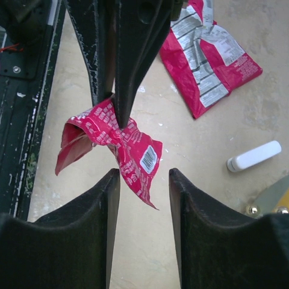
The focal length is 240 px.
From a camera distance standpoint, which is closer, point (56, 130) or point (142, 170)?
point (142, 170)

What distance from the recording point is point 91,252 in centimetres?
7.2

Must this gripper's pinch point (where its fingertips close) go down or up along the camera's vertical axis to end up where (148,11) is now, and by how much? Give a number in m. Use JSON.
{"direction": "up", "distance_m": 0.078}

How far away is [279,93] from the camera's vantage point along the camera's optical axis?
0.53 metres

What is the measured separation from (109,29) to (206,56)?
405 mm

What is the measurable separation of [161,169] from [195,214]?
0.39 m

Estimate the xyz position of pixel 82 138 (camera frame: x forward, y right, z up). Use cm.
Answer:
(13.2, -3.4, 0.3)

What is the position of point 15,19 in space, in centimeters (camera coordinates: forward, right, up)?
(38.5, -21.1, 20.4)

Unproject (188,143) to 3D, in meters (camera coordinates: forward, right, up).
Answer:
(0.480, 0.090, 0.002)

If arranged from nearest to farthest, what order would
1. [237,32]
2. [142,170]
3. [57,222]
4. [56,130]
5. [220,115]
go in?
[57,222]
[142,170]
[56,130]
[220,115]
[237,32]

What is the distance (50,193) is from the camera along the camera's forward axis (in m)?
0.43

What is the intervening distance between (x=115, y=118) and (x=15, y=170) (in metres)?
0.36

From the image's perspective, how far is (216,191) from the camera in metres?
0.47

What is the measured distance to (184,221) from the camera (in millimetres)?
90

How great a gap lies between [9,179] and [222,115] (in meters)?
0.44

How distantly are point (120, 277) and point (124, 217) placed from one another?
10.4 cm

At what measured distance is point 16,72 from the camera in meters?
0.46

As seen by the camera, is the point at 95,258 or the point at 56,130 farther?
the point at 56,130

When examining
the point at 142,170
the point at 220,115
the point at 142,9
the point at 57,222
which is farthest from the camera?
the point at 220,115

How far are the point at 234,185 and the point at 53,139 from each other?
0.36 meters

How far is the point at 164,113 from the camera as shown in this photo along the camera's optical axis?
0.49m

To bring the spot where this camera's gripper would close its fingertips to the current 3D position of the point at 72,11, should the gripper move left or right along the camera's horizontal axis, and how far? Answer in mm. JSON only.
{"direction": "left", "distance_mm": 34}

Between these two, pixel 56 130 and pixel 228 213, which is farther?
pixel 56 130

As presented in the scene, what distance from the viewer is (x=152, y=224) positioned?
0.44m

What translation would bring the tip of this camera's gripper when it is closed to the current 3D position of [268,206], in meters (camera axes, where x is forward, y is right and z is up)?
(0.236, 0.205, -0.085)

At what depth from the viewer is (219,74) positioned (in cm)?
49.0

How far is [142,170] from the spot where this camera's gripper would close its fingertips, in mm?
14
